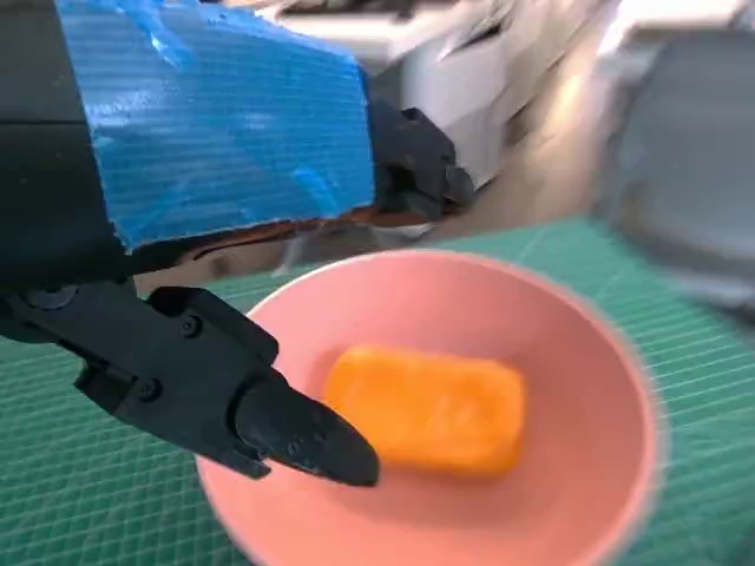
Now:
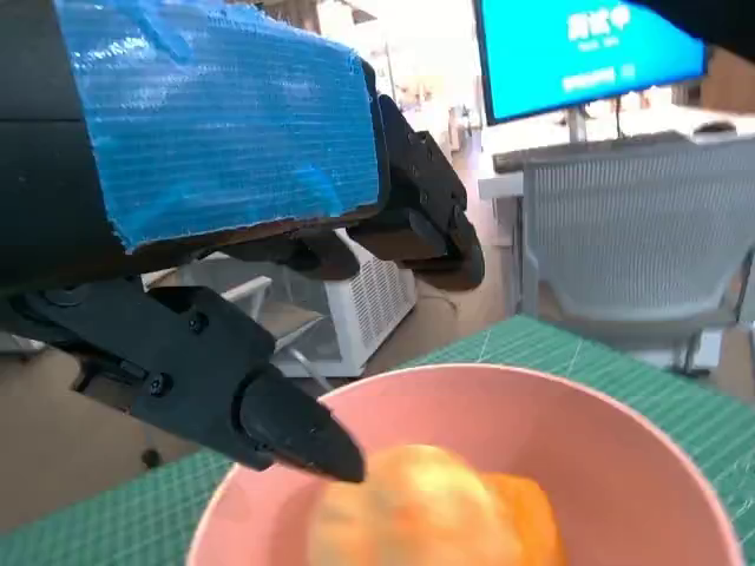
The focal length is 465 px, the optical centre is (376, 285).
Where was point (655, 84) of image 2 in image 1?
out of view
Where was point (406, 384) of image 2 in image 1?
[424, 266]
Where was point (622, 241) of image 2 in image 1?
[739, 160]
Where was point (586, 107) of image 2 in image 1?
out of view
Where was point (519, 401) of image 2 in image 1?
[522, 308]
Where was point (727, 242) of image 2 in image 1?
out of view
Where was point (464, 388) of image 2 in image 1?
[476, 283]
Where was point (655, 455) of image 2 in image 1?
[617, 390]
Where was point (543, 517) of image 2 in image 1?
[503, 409]
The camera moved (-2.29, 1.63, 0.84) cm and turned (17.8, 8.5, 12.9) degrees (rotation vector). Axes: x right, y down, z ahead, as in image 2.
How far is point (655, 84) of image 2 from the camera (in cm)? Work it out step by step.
In image 1: out of view, so can't triangulate
Depth ~ 120.0 cm
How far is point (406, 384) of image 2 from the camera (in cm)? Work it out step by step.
In image 1: (424, 266)
Lens distortion: small
With the camera's turn undone = (424, 266) rotated by (-17.8, -8.5, -12.9) degrees = (366, 410)
Shift in x = 366 - 406 = -40 px
Pixels from centre = 366 - 376 = -10 px
Depth = (focal length * move right - pixels from centre * move ahead) / shift = (465 * (-2.29) - (-10) * 0.84) / (-40) = (-1064.85 - (-8.4)) / (-40) = -1056.45 / (-40) = 26.4 cm
